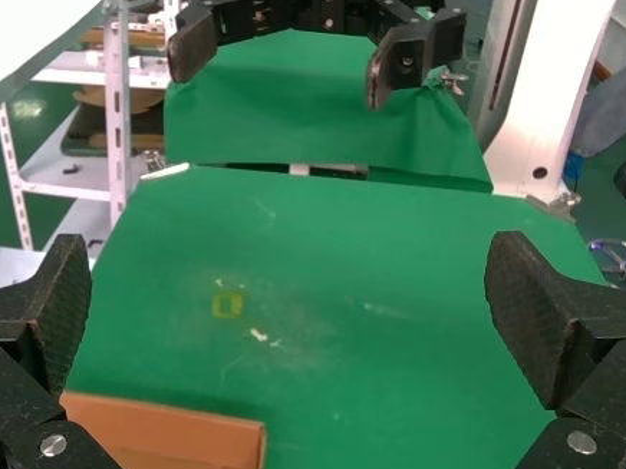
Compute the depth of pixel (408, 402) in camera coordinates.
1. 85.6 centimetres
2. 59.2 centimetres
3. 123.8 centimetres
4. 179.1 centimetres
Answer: 2
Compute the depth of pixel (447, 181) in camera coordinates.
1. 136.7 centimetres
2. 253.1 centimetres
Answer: 1
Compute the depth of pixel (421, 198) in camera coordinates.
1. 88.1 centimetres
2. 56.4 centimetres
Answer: 1
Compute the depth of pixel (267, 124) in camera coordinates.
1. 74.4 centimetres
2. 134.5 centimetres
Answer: 2
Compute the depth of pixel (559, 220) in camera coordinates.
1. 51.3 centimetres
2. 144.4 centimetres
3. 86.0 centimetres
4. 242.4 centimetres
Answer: 3
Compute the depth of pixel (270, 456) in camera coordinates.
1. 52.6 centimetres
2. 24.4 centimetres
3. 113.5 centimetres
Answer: 1
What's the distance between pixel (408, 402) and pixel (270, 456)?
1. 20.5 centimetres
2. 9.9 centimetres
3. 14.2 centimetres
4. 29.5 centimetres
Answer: 3
